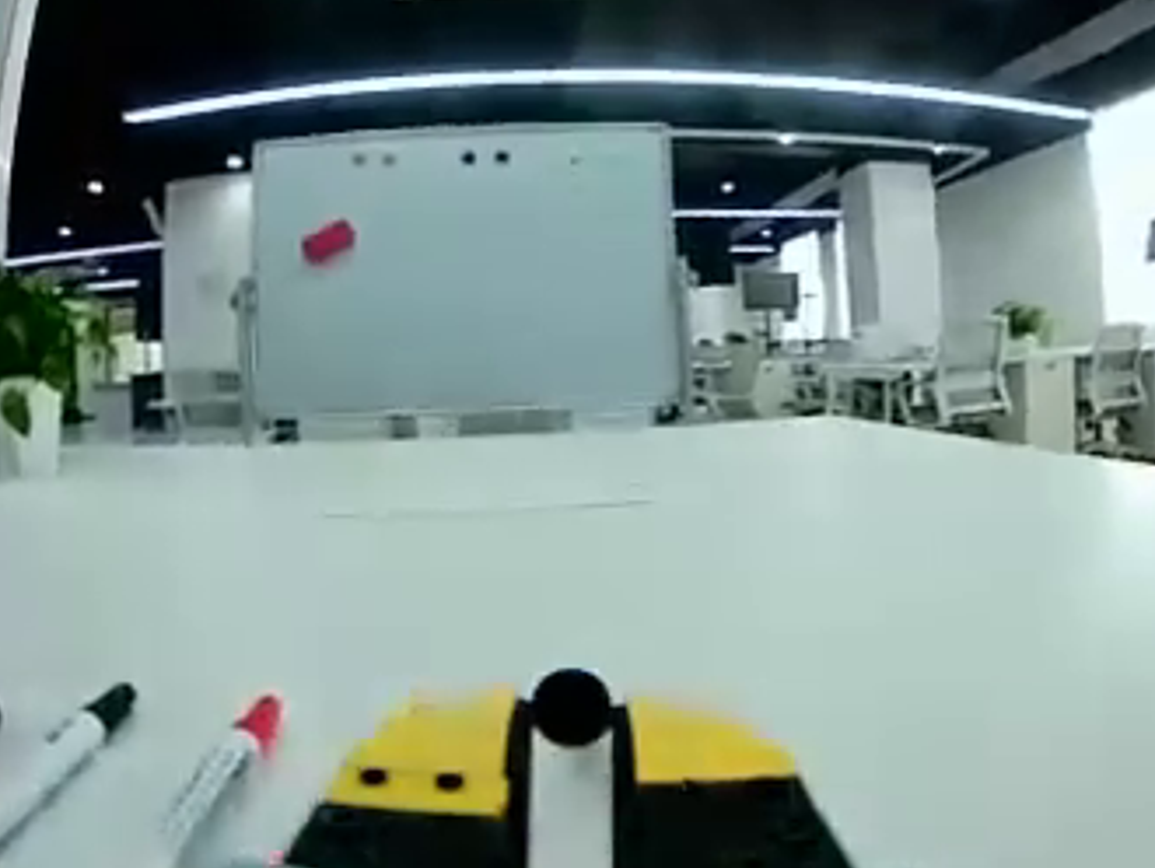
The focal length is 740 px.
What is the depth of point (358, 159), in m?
1.45
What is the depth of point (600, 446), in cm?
102.9
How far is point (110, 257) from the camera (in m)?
4.97
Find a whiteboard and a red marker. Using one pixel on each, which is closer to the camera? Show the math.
Whiteboard: at (509, 274), depth: about 148.0 cm
Red marker: at (243, 747), depth: about 18.5 cm
Comparison: 18.5 < 148.0
Closer: red marker
